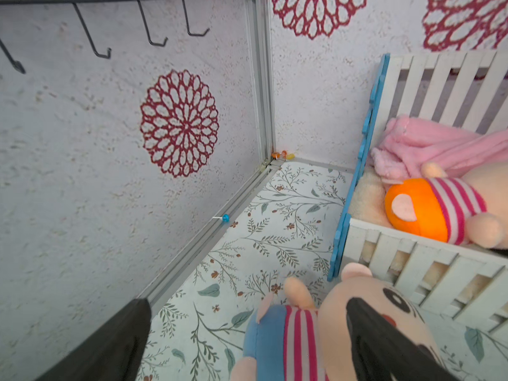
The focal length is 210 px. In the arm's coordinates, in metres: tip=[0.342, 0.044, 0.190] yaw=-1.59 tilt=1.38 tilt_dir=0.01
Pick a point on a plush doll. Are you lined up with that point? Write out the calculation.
Plush doll: at (505, 207)
Spot straight below the gripper: below the image
Error right in the image ≈ 0.233 m
Error up in the image ≈ 0.105 m
Image right, in the arm's axes = (cos(yaw), sin(yaw)) = (cos(-1.59), sin(-1.59)) = (-0.019, -1.000)
Image up, in the arm's axes = (-sin(yaw), cos(yaw)) = (1.000, -0.019)
Move = error right × image right + error up × image up = 0.233 × (-0.019, -1.000) + 0.105 × (1.000, -0.019) = (0.101, -0.235) m
Goal = tip + move = (0.342, 0.044) + (0.101, -0.235) = (0.443, -0.191) m
Distance to move = √(0.101² + (-0.235)²) = 0.256 m
Lined up (within 0.02 m)? 0.256 ≥ 0.02, so no
